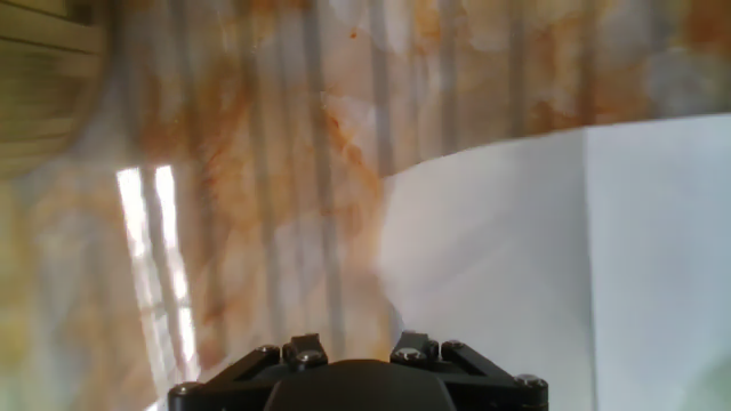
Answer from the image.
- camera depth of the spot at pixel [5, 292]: 40.0 centimeters.
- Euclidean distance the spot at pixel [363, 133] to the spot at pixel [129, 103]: 16.9 centimeters.
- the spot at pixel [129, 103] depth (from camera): 36.8 centimeters.
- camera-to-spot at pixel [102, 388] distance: 40.3 centimeters.
